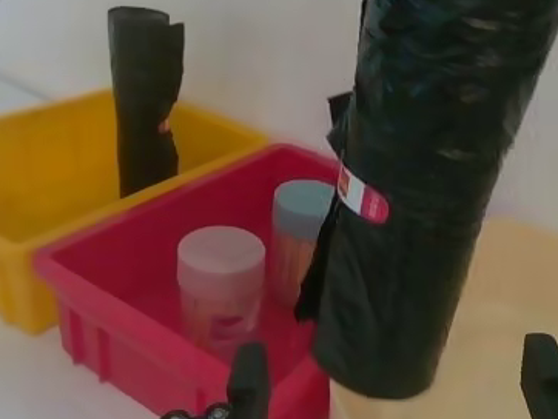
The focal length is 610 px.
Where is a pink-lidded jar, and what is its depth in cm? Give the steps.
Position in the image: (221, 258)
Opposite edges: (182, 293), (261, 293)
Size in the image = 261 - 182 = 79 px
True size: about 4.4 cm
Depth = focal length * true size / size in the image = 610 * 4.4 / 79 = 34.0 cm
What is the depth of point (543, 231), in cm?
44.8
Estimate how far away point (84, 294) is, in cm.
31.9
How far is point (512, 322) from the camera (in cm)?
46.9
